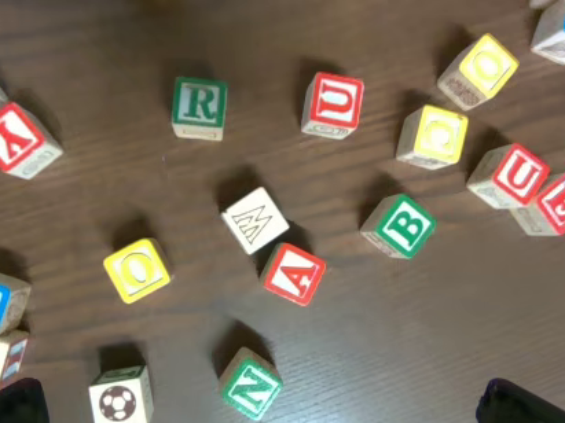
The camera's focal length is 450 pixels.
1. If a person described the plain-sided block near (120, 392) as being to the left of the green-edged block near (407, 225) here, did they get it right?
yes
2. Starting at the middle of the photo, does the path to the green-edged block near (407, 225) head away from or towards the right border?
towards
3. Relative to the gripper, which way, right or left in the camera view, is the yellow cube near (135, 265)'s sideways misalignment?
left
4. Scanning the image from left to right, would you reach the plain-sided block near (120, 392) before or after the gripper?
before
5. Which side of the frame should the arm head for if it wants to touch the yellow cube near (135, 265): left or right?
left
